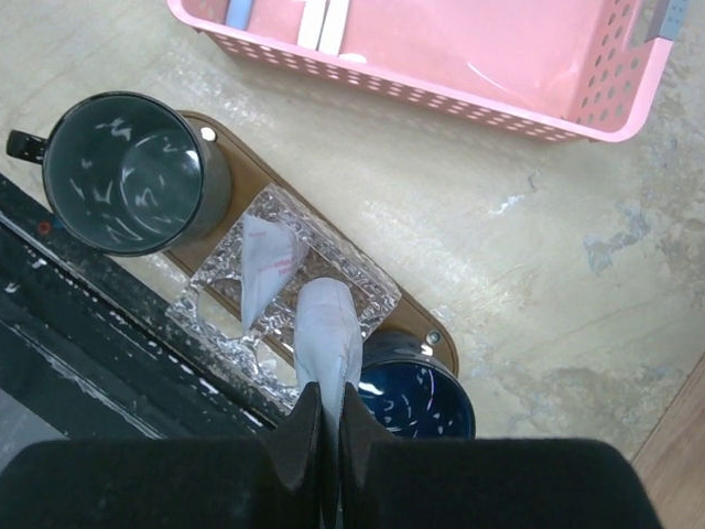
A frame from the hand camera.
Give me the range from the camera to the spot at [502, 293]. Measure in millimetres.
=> 386 millimetres
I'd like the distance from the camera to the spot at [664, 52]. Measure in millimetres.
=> 287 millimetres
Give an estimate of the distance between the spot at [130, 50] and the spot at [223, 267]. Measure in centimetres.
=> 21.0 centimetres
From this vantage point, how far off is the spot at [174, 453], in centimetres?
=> 3.4 centimetres
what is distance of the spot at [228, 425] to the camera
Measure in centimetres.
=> 39.2 centimetres
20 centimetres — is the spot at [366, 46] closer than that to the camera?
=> No
